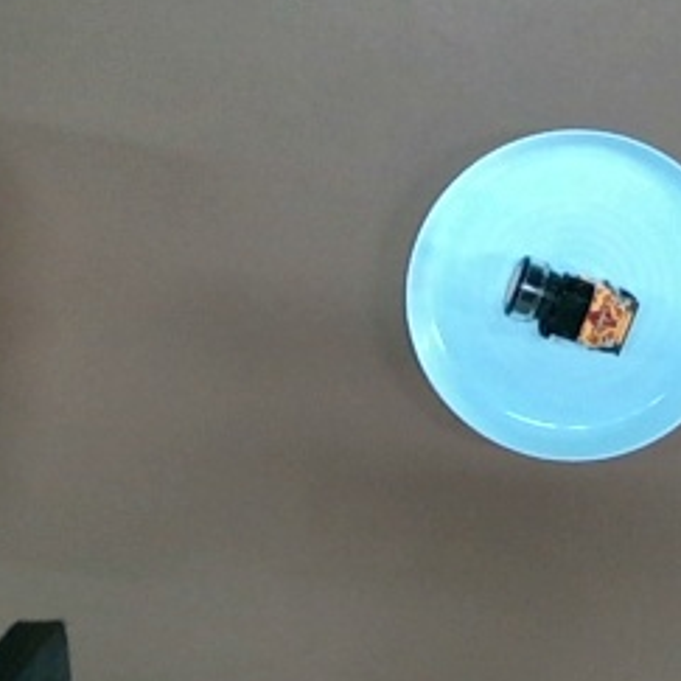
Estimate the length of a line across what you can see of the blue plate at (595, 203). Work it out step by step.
Actual size ≈ 18.6 cm
Edges: (574, 130), (574, 461)
Size in the image = 461 − 130 = 331 px
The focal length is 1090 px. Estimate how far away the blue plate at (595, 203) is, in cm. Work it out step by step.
Distance = focal length × actual size / size in the image = 1090 × 18.6 / 331 = 61.3 cm
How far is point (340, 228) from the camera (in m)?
0.614
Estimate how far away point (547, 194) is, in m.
0.605
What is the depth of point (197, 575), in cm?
64.5
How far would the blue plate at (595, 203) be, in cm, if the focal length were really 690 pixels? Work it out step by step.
Distance = focal length × actual size / size in the image = 690 × 18.6 / 331 = 38.8 cm
